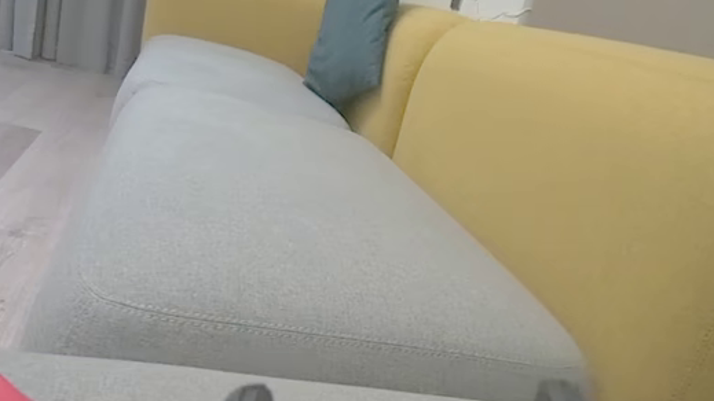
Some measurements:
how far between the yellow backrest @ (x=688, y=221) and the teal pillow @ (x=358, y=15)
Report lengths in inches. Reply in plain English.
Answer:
The Euclidean distance from the yellow backrest @ (x=688, y=221) to the teal pillow @ (x=358, y=15) measures 52.8 in.
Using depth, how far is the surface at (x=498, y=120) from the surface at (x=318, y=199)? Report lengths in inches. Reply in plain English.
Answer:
The estimated distance from the surface at (x=318, y=199) to the surface at (x=498, y=120) is 17.4 in.
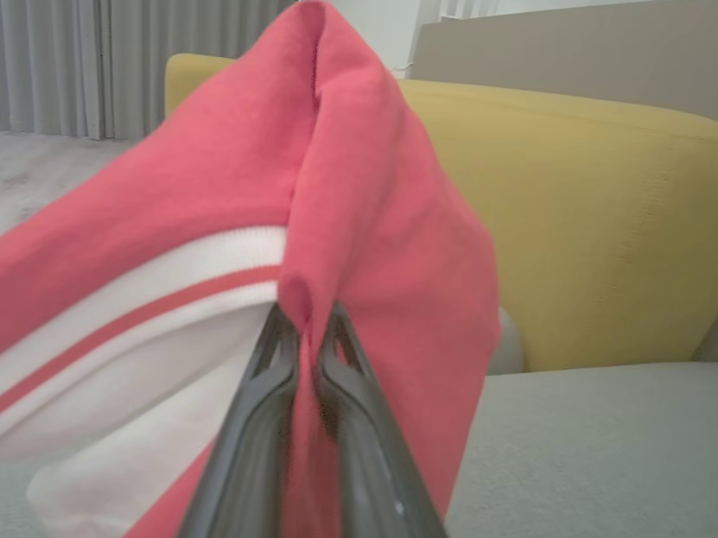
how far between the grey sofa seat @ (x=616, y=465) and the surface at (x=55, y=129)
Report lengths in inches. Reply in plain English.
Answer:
The Euclidean distance from the grey sofa seat @ (x=616, y=465) to the surface at (x=55, y=129) measures 145.9 in.
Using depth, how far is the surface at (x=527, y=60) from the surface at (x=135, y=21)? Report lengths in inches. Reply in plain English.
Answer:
The estimated distance from the surface at (x=135, y=21) to the surface at (x=527, y=60) is 113.4 in.
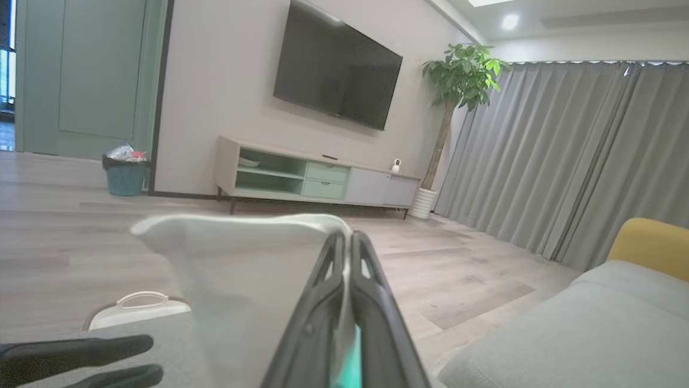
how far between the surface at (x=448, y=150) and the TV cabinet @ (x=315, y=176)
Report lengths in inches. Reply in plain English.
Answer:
The Euclidean distance from the surface at (x=448, y=150) to the TV cabinet @ (x=315, y=176) measures 91.0 in.
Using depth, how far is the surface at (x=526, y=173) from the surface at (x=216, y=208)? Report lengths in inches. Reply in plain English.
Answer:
The estimated distance from the surface at (x=216, y=208) to the surface at (x=526, y=173) is 130.1 in.
